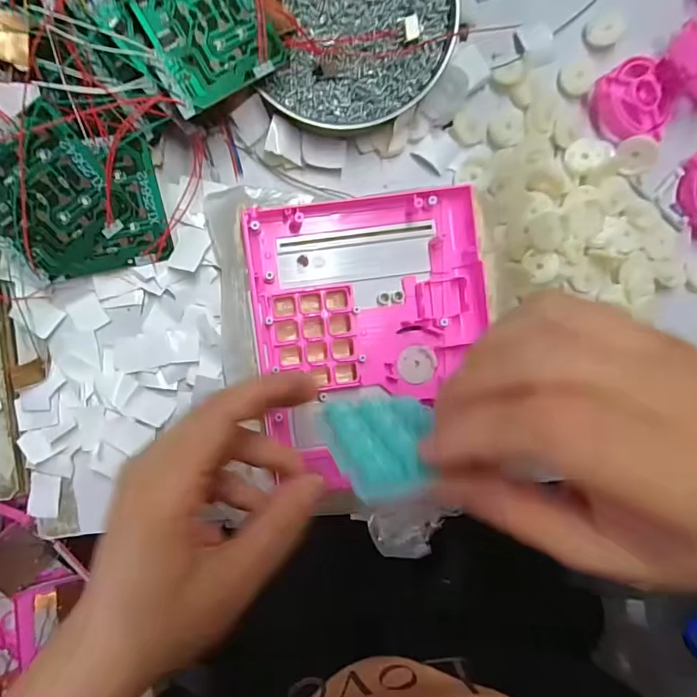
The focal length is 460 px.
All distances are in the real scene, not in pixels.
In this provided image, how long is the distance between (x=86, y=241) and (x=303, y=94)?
0.522 feet

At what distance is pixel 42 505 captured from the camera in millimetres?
273

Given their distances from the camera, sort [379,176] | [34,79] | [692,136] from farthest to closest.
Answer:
1. [692,136]
2. [379,176]
3. [34,79]

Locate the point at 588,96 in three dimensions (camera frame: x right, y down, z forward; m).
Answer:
(0.153, -0.165, 0.334)

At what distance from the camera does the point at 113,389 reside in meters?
0.277

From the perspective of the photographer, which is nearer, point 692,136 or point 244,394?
point 244,394

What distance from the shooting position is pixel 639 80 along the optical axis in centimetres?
32.0

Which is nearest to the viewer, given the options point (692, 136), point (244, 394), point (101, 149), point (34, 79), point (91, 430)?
point (244, 394)

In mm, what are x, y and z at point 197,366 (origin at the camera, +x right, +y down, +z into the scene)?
(-99, 12, 287)

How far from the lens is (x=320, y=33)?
11.46 inches

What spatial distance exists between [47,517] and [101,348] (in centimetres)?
11.5

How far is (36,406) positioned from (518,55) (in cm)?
37.9

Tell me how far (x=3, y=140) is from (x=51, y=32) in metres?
0.057

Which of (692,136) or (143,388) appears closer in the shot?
(143,388)

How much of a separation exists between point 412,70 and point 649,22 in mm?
169

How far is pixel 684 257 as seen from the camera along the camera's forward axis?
34.8cm

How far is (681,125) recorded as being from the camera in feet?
1.146

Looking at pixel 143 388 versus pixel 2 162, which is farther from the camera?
pixel 143 388

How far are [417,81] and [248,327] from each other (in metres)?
0.186

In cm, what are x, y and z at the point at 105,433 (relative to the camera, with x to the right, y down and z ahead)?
(-15.9, 5.5, 27.9)

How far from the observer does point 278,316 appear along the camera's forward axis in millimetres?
267

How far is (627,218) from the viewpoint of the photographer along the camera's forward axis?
332 millimetres

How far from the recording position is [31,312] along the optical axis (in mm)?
270
